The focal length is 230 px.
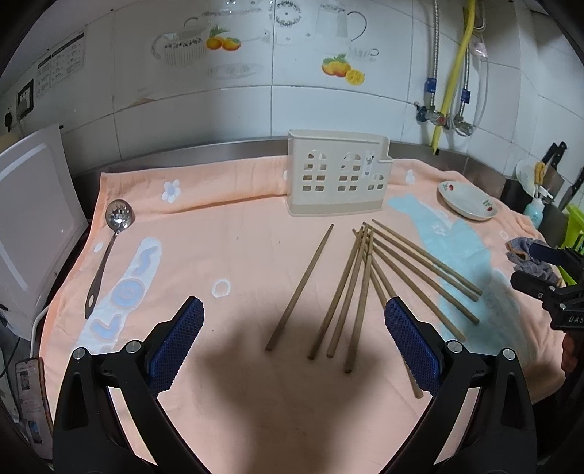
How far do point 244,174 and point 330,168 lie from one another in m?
0.164

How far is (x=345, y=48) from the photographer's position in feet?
1.087

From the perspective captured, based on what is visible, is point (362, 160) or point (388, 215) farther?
point (388, 215)

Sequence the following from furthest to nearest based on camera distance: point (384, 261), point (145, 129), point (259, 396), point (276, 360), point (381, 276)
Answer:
point (145, 129)
point (384, 261)
point (381, 276)
point (276, 360)
point (259, 396)

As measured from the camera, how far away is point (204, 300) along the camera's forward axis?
0.797 feet

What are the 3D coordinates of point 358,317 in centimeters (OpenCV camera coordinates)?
(7.2, 9.1, 23.2)

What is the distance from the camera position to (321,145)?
32.3cm

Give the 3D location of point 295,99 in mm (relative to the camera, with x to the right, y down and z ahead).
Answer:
(3, -270, 387)

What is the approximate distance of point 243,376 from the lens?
0.175m

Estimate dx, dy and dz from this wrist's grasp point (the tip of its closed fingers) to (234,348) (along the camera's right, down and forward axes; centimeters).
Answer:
(-5.8, 7.7, 6.7)

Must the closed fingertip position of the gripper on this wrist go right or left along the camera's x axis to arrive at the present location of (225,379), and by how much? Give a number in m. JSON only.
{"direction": "left", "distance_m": 0.063}

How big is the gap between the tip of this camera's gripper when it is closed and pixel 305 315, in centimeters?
11.8

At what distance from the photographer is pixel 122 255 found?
293 millimetres

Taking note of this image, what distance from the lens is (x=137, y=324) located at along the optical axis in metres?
0.201

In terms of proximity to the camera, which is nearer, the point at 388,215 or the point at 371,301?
the point at 371,301

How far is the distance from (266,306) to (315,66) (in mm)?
432

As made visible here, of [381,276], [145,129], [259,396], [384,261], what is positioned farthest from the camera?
[145,129]

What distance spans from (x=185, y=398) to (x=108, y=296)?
0.188m

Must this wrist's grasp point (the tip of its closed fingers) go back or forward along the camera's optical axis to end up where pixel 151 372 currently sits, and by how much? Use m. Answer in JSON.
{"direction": "back", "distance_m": 0.076}

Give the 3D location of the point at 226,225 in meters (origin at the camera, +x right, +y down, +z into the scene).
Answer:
(-0.113, -0.017, 0.365)

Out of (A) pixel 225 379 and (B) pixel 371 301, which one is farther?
(B) pixel 371 301

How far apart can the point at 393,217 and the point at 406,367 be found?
0.299 m

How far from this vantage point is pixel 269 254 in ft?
1.029

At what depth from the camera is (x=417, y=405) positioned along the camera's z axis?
0.471ft

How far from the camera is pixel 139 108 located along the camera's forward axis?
1.004 ft

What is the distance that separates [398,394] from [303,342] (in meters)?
0.113

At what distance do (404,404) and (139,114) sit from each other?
1.934 feet
